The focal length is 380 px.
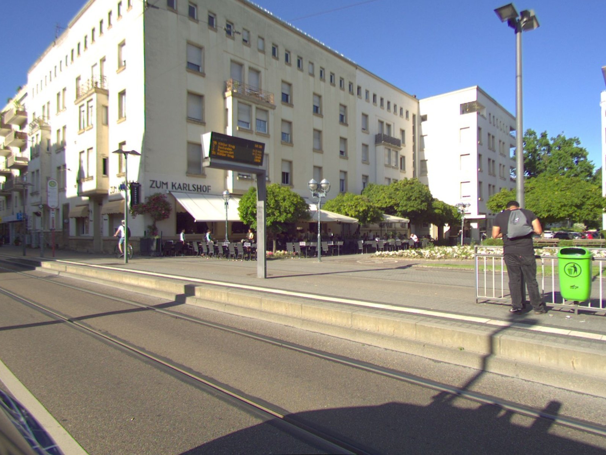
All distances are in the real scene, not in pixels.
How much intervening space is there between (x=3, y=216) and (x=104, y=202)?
4202cm

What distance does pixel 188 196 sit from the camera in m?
24.8

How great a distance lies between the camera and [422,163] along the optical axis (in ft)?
162

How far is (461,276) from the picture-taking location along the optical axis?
11.5 m

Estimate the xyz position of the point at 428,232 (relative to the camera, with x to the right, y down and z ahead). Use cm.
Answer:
(1635, 71, 4854)

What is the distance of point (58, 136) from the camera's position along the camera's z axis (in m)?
35.5

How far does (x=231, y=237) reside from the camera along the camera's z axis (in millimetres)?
27587

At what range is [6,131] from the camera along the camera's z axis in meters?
52.1

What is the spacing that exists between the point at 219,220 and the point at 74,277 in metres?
10.9

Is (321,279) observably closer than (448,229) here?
Yes

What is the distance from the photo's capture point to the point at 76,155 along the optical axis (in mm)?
31636

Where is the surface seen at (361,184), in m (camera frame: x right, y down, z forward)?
(6.26, -4.39, 39.91)

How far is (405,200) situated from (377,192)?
129 inches

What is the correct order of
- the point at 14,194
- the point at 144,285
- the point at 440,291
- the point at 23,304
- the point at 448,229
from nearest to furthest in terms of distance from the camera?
the point at 440,291
the point at 23,304
the point at 144,285
the point at 448,229
the point at 14,194

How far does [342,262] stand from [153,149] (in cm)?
1402

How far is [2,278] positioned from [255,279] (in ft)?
34.6

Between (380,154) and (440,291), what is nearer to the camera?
(440,291)

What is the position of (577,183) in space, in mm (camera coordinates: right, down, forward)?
(21476, -3326, 28668)

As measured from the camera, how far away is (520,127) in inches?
227

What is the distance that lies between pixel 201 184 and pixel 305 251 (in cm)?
937

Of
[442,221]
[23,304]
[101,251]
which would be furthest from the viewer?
[442,221]

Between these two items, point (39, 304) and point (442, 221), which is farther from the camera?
point (442, 221)

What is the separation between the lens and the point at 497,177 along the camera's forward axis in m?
50.6
